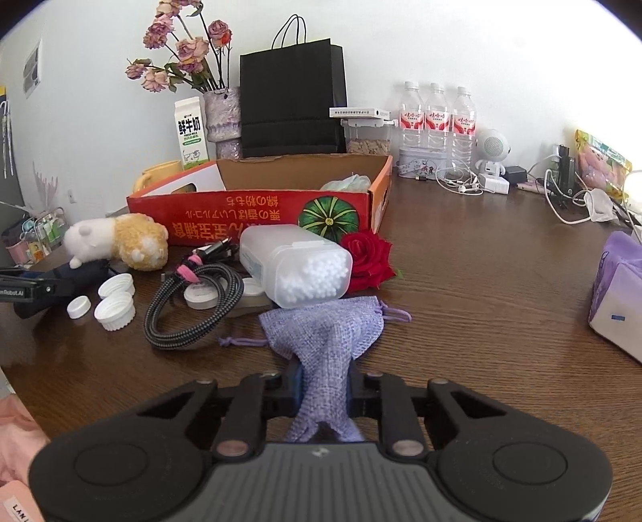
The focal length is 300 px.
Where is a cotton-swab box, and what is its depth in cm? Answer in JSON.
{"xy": [297, 269], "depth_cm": 20.9}
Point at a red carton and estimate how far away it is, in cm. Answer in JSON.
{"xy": [257, 217], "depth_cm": 29.3}
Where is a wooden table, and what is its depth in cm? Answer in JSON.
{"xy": [482, 289], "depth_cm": 24.6}
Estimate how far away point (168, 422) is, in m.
0.061
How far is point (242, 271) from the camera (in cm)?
28.1
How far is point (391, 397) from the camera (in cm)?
8.1
